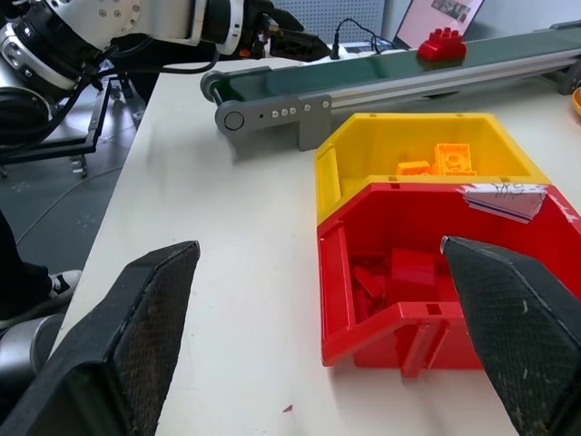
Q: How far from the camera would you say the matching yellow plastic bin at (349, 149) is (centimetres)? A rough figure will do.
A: 37 centimetres.
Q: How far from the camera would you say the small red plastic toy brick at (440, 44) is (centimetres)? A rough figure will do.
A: 51 centimetres.
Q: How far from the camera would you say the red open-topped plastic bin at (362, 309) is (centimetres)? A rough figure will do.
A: 26 centimetres.
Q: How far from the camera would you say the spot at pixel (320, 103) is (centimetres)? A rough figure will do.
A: 42 centimetres.
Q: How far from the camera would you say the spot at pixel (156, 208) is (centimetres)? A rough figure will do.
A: 37 centimetres.
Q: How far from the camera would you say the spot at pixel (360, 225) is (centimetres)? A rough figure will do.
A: 28 centimetres.
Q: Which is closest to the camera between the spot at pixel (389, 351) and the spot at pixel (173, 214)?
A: The spot at pixel (389, 351).
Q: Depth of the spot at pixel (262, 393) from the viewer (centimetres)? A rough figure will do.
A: 23 centimetres.
